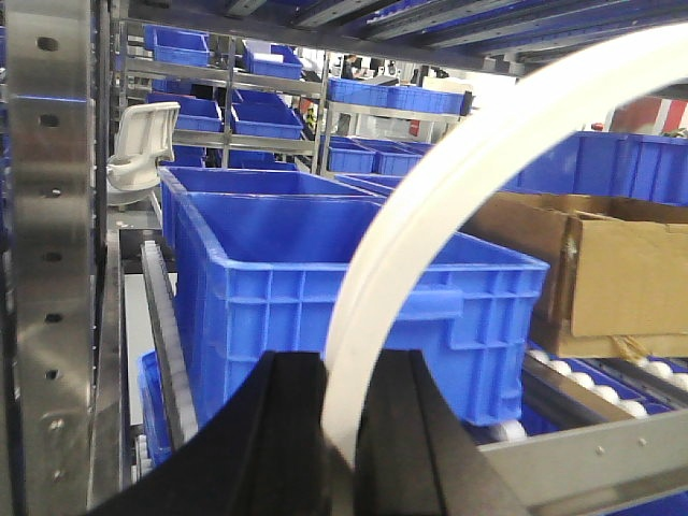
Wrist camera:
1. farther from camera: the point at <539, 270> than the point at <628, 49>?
Yes
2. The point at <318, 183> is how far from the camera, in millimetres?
1042 mm
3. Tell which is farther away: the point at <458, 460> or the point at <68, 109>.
The point at <68, 109>
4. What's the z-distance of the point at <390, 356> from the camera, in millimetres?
109 mm
